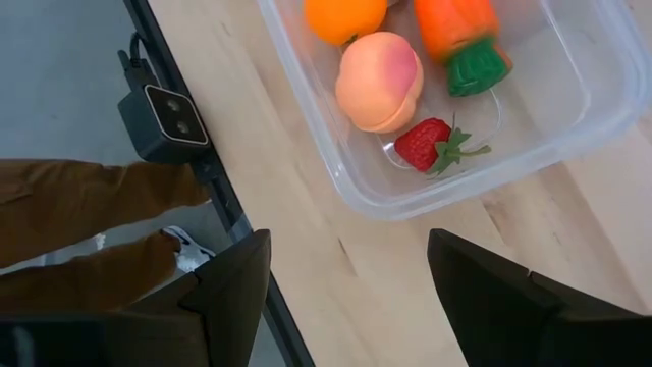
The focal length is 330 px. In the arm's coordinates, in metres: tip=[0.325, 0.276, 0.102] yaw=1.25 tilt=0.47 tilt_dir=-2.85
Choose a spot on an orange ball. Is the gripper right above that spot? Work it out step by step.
Orange ball: at (342, 19)
Where the gripper would land: (389, 216)
Offset right in the image ≈ -0.021 m
Offset up in the image ≈ 0.115 m
Image right, in the arm's axes = (cos(yaw), sin(yaw)) = (cos(1.25), sin(1.25)) = (0.315, 0.949)
Image up, in the arm's axes = (-sin(yaw), cos(yaw)) = (-0.949, 0.315)
Move = offset right × image right + offset up × image up = -0.021 × (0.315, 0.949) + 0.115 × (-0.949, 0.315) = (-0.116, 0.016) m
Goal = tip + move = (0.325, 0.276) + (-0.116, 0.016) = (0.209, 0.292) m
Length of the move = √((-0.116)² + 0.016²) = 0.117 m
Lined up (within 0.02 m)? 0.117 ≥ 0.02, so no
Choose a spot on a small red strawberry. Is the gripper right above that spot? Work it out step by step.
Small red strawberry: at (426, 146)
Where the gripper would land: (389, 216)
Offset right in the image ≈ 0.024 m
Offset up in the image ≈ 0.043 m
Image right, in the arm's axes = (cos(yaw), sin(yaw)) = (cos(1.25), sin(1.25)) = (0.315, 0.949)
Image up, in the arm's axes = (-sin(yaw), cos(yaw)) = (-0.949, 0.315)
Move = offset right × image right + offset up × image up = 0.024 × (0.315, 0.949) + 0.043 × (-0.949, 0.315) = (-0.033, 0.036) m
Goal = tip + move = (0.325, 0.276) + (-0.033, 0.036) = (0.292, 0.312) m
Length of the move = √((-0.033)² + 0.036²) = 0.049 m
Lined up (within 0.02 m)? 0.049 ≥ 0.02, so no
